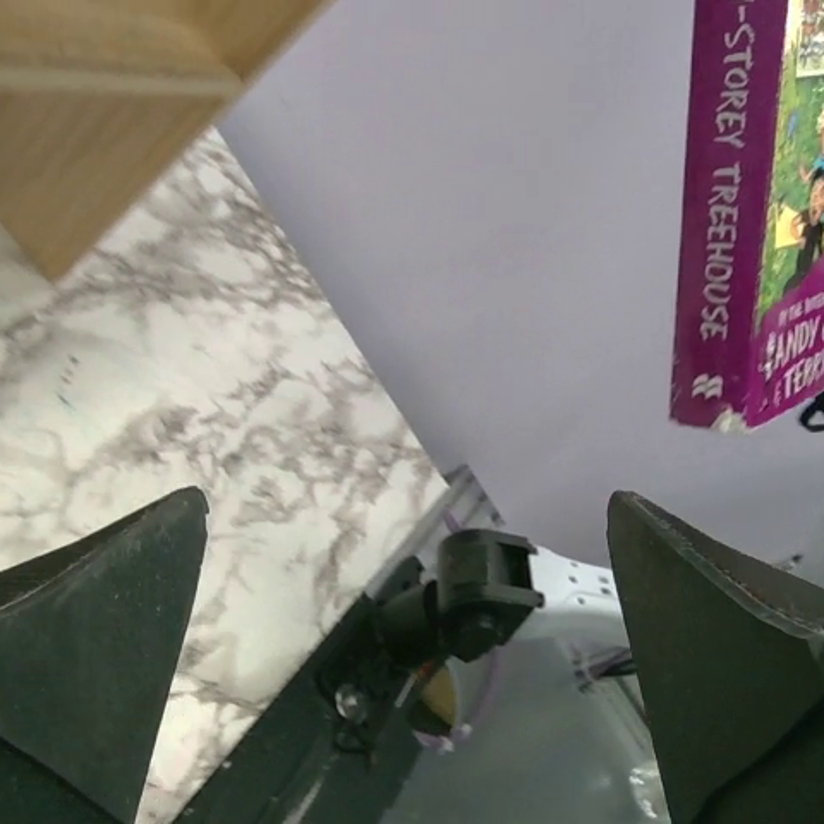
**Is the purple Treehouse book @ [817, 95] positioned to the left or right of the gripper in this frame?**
right

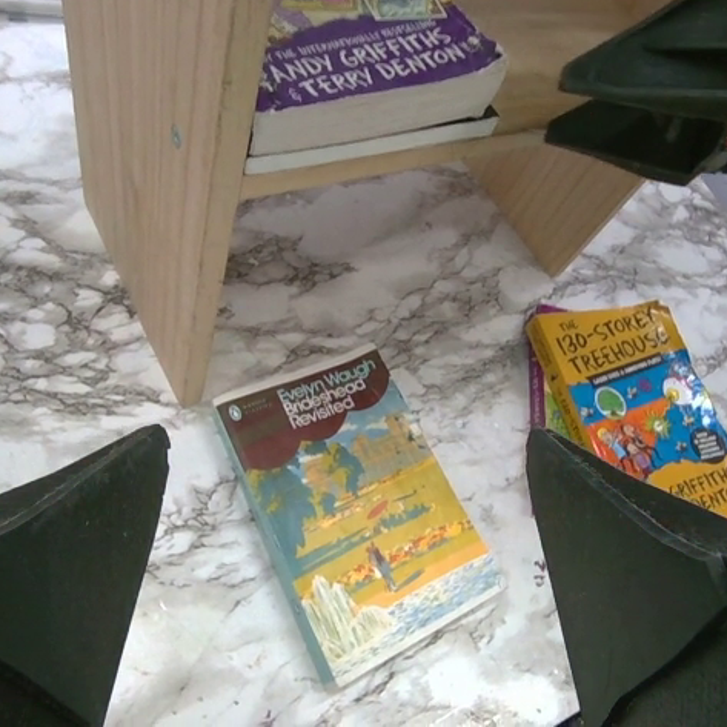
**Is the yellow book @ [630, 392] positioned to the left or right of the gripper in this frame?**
right

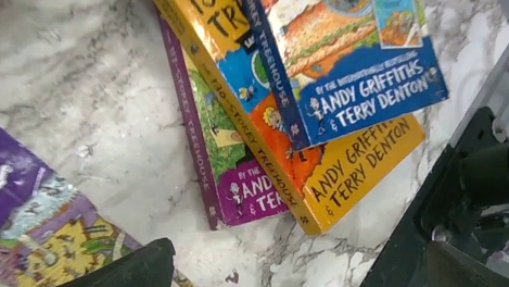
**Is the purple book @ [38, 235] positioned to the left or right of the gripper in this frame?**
left

